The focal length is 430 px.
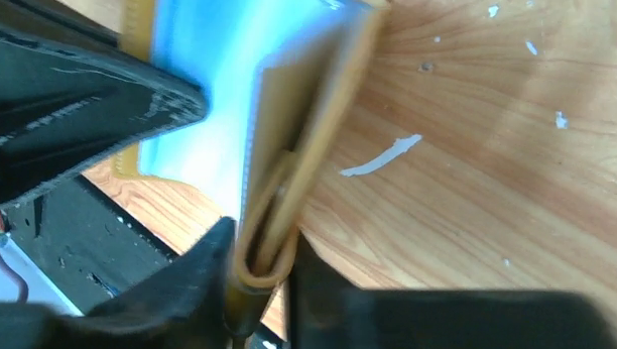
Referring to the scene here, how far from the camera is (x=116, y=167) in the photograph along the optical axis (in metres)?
0.175

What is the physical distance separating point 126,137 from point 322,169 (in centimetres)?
7.3

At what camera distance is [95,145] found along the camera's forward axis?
0.477ft

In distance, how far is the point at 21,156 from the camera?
134 mm

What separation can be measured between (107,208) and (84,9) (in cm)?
11.8

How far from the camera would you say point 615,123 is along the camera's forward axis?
11.6 centimetres

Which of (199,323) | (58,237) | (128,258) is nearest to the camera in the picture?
(199,323)

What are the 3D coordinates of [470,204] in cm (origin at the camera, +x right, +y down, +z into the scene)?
(5.1, 0.9, 14.2)

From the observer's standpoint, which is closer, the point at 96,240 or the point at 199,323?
the point at 199,323

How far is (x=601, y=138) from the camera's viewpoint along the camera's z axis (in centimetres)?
11.8

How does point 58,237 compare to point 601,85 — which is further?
point 58,237

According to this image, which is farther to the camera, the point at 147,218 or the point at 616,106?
the point at 147,218

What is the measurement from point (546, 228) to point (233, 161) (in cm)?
10.9

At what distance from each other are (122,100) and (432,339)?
0.439 feet

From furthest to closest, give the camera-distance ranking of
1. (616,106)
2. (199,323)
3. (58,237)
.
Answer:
(58,237) → (616,106) → (199,323)

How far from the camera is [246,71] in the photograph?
0.487 feet

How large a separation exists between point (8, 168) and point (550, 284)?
174mm

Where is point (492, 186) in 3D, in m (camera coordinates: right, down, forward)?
(0.056, 0.004, 0.137)

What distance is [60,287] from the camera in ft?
1.085

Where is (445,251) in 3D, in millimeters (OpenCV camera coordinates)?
(46, 26, 152)

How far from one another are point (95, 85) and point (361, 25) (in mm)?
85

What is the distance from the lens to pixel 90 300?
309mm

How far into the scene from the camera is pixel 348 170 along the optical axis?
0.531 ft
